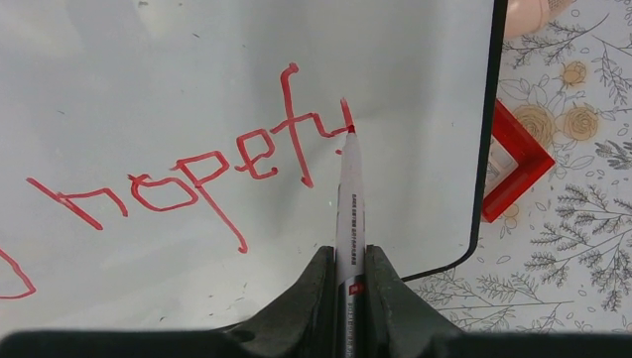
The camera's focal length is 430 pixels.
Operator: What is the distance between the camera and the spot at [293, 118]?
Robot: 191 millimetres
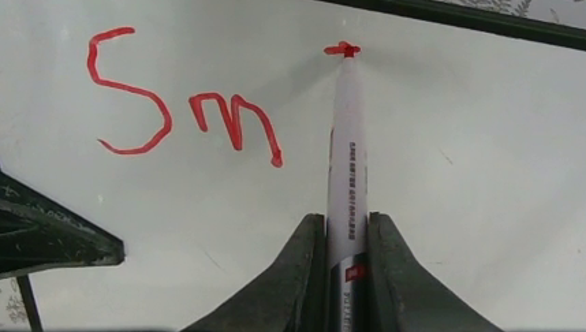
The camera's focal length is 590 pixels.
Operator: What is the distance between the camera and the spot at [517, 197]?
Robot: 221 millimetres
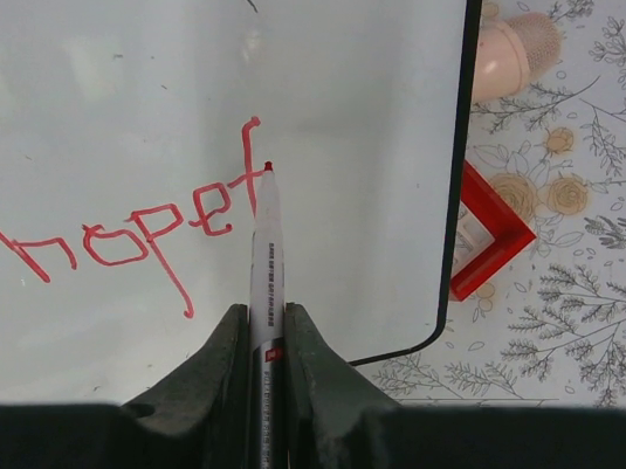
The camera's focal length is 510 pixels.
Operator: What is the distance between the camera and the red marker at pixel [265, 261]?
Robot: 153 millimetres
